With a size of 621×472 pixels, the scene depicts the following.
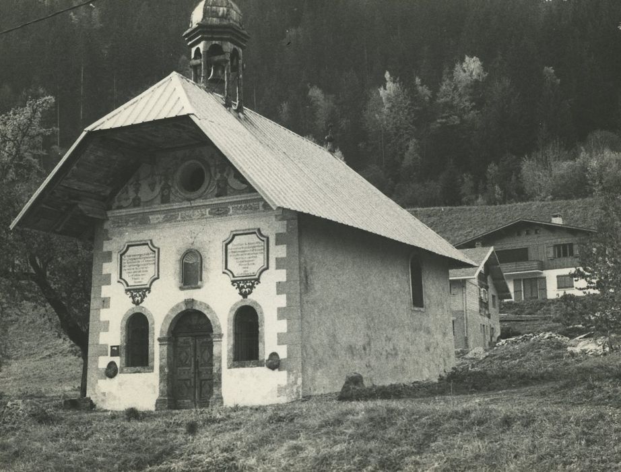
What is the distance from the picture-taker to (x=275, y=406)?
17.7m

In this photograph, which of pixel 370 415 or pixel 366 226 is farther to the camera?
pixel 366 226

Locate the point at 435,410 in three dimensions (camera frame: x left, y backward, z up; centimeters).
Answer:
(-195, -1374, -271)

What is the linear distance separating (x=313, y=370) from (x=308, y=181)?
4.67m

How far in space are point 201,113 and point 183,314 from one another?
463cm

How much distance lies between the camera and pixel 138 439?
14.7m

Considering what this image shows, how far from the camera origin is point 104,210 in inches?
859

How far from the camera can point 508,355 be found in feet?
108

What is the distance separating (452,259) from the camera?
27578mm

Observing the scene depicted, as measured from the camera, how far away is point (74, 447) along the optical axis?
14.3m

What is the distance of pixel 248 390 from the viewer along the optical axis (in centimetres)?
1909

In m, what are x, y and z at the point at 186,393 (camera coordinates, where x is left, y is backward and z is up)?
(2.84, -20.17, -3.60)

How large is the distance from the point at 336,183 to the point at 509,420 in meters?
12.3

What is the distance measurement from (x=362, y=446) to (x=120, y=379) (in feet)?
31.3

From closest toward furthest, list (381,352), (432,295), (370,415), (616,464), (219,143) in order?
(616,464)
(370,415)
(219,143)
(381,352)
(432,295)

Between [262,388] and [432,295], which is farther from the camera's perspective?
[432,295]

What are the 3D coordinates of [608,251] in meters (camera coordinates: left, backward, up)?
(-7.57, -22.41, -0.38)

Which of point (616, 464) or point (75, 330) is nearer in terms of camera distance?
point (616, 464)

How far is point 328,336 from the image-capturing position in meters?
20.0

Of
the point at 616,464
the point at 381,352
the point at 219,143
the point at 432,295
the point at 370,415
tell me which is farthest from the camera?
the point at 432,295

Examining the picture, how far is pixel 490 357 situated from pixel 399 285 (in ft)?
36.6

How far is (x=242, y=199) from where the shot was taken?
789 inches

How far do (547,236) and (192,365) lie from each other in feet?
151
